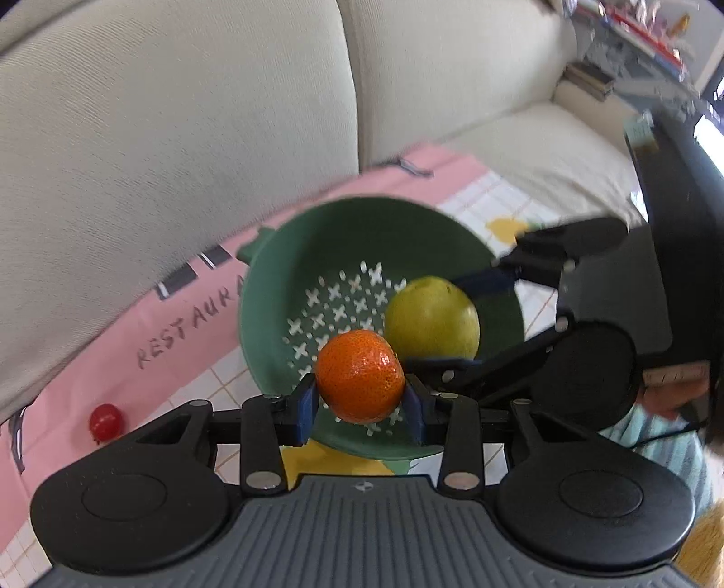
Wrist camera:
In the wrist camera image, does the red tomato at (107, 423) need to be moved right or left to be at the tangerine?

right

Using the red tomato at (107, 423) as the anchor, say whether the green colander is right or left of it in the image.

right

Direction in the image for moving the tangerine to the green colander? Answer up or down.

up

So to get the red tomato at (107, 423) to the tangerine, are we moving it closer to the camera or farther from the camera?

closer

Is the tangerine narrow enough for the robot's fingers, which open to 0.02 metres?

no

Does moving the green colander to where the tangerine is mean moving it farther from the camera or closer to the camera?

closer

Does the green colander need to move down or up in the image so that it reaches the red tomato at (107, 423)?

down

